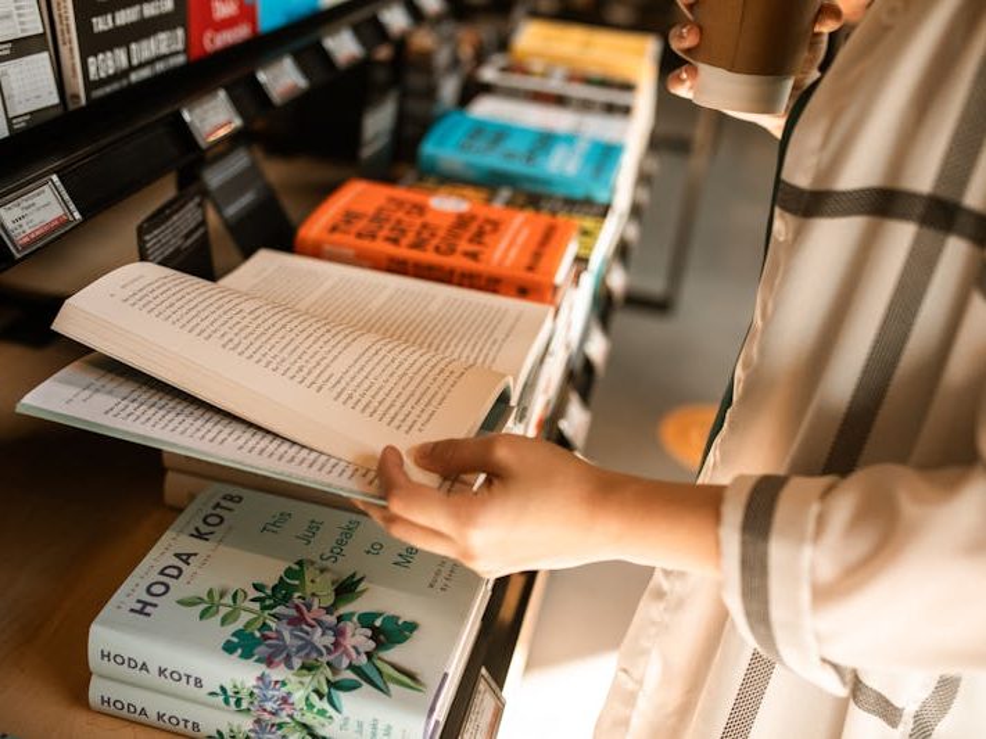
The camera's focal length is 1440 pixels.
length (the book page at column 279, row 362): 238 mm.
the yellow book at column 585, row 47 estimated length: 172 mm.
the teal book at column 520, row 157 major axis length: 175 mm.
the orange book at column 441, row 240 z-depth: 1062 mm.
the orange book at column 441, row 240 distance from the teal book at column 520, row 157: 254 mm.
